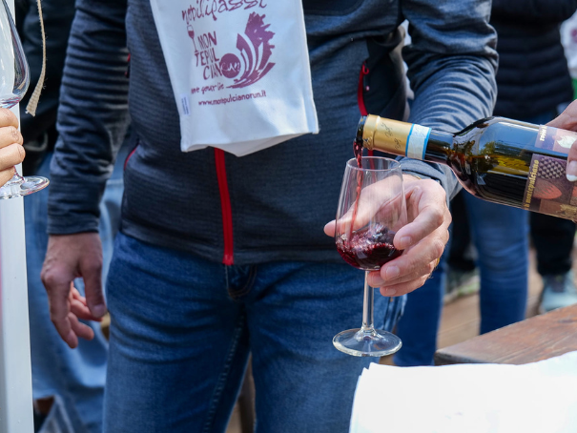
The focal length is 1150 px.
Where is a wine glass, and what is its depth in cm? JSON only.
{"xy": [370, 240], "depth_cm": 100.4}
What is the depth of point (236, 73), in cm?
109.6
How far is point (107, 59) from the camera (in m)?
1.283
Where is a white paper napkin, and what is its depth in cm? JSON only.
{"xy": [473, 398], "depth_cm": 101.3}
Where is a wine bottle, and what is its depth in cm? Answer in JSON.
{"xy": [541, 169], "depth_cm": 97.9}
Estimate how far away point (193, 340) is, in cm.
119.6
